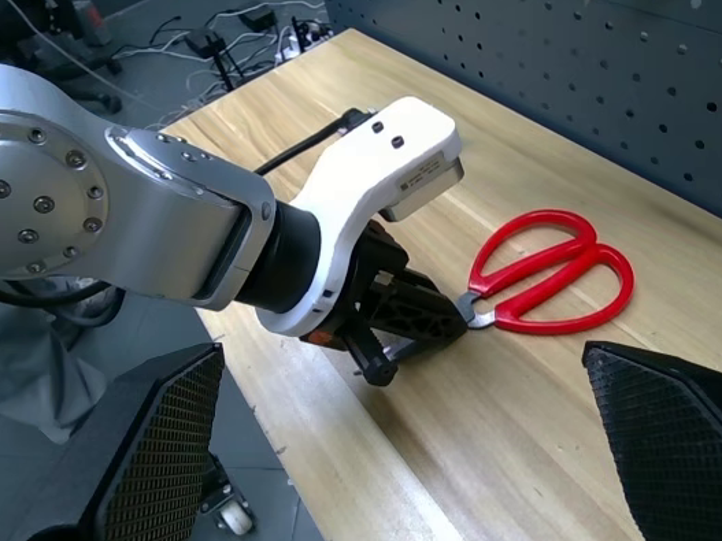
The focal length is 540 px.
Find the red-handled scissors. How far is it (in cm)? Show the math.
Position in the image: (580, 251)
Edge pixels: (472, 264), (633, 280)
Apparent size = sqrt((633 - 472)**2 + (280 - 264)**2) = 162 px
Actual size ~ 9.0 cm
Depth = focal length * actual size / apparent size = 540 * 9.0 / 162 = 30.0 cm
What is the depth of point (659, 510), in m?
0.08
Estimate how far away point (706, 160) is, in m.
0.32
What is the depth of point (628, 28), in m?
0.31
